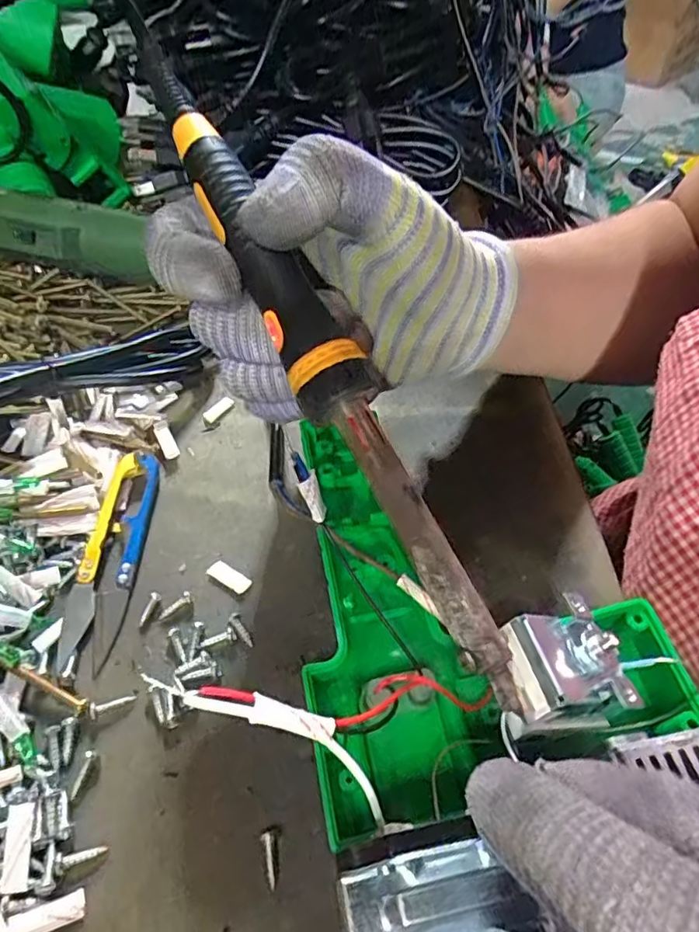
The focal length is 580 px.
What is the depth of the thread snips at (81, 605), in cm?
24.1
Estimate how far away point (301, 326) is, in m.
0.171
